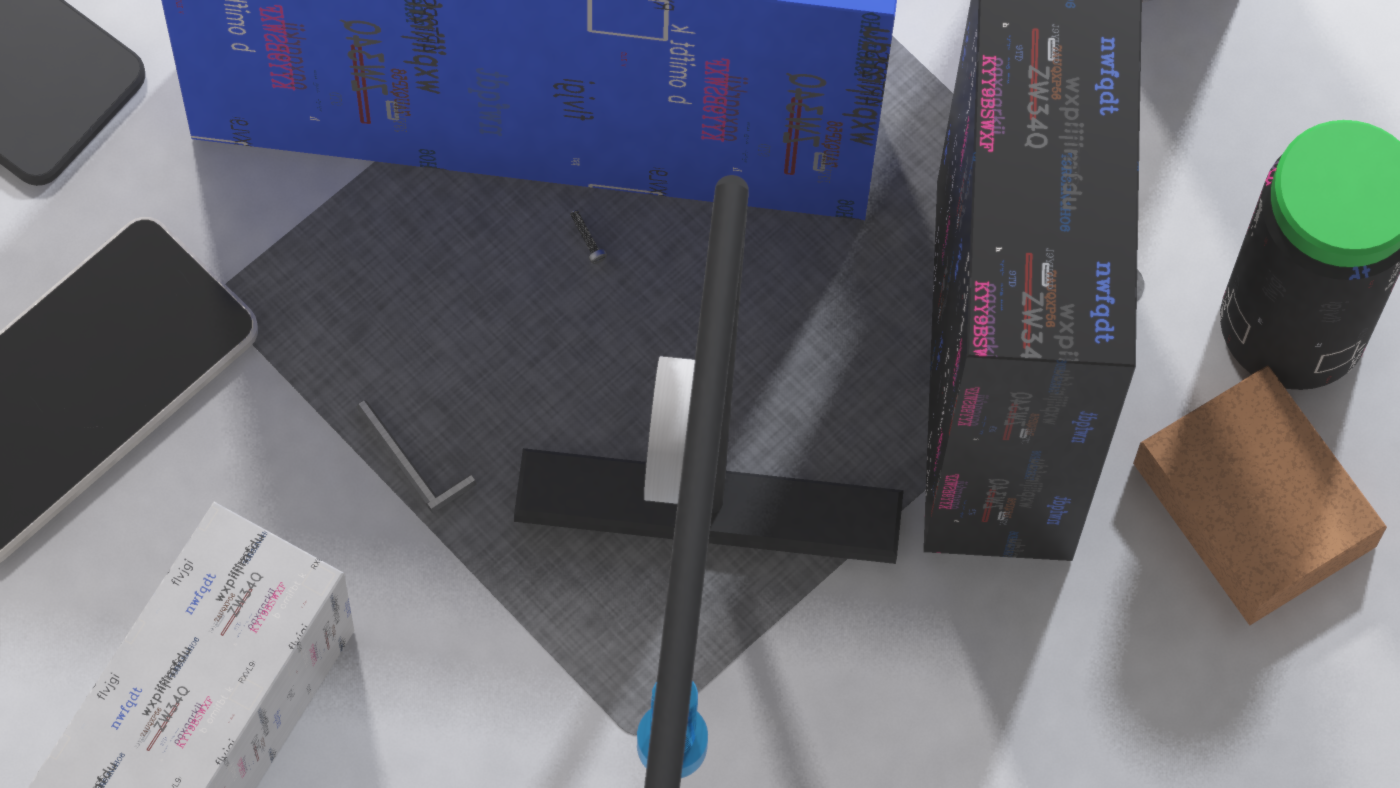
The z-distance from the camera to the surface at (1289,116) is 1.78m.
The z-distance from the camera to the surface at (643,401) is 1.73m.
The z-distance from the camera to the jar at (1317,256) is 1.61m.
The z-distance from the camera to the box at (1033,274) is 1.51m.
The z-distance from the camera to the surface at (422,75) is 1.68m.
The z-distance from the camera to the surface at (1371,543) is 1.70m.
